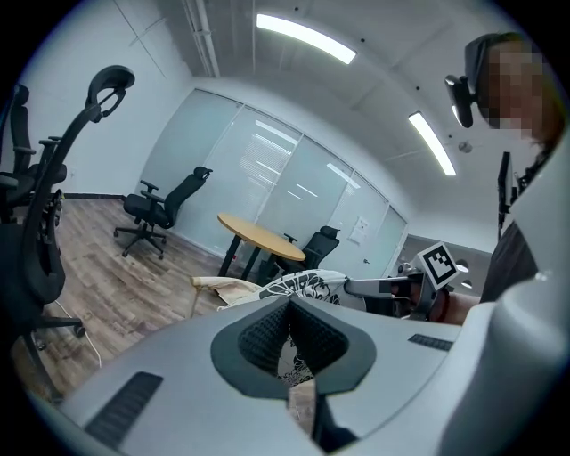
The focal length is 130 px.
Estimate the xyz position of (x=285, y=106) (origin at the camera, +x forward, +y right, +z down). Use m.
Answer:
(1.805, -0.035, -2.113)

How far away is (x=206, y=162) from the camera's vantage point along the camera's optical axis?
1748 millimetres

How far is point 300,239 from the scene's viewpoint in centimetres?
216.0

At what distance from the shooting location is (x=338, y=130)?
2018 millimetres

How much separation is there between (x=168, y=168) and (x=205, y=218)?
3.489 feet

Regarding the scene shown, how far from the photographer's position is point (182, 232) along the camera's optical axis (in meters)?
1.834

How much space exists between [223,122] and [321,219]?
2266 mm

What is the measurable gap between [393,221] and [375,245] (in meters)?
0.719

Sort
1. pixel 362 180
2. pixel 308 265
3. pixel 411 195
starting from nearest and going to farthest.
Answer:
pixel 308 265 → pixel 362 180 → pixel 411 195

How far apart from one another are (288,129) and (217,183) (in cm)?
141.1

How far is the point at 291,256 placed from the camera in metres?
1.103

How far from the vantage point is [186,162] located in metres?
1.690

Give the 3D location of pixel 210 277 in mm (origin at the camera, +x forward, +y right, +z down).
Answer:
(407, -259, 156)

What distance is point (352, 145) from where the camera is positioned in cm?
210.2

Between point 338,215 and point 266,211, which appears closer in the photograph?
point 266,211

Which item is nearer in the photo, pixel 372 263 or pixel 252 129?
pixel 252 129

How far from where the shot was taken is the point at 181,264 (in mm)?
1304

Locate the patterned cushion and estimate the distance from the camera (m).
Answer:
(306,283), 0.189 m
